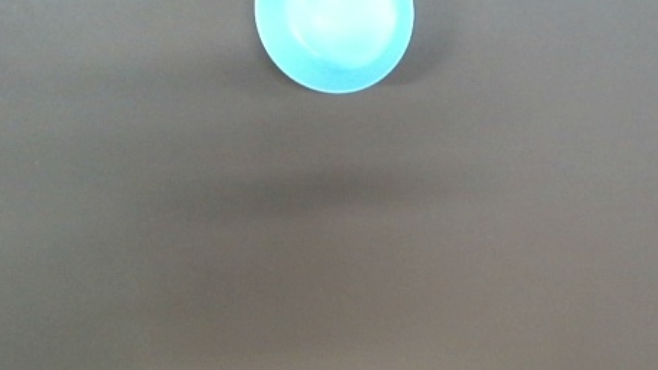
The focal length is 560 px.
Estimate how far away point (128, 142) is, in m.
0.499
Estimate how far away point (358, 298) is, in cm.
54.9
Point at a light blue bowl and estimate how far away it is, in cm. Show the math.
Location: (334, 0)
Edge pixels: (255, 10), (412, 10)
Size in pixels = 412 - 255 = 157 px
Physical size: about 12.0 cm
Depth = focal length * physical size / size in pixels = 560 * 12.0 / 157 = 42.8 cm
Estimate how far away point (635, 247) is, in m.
0.525
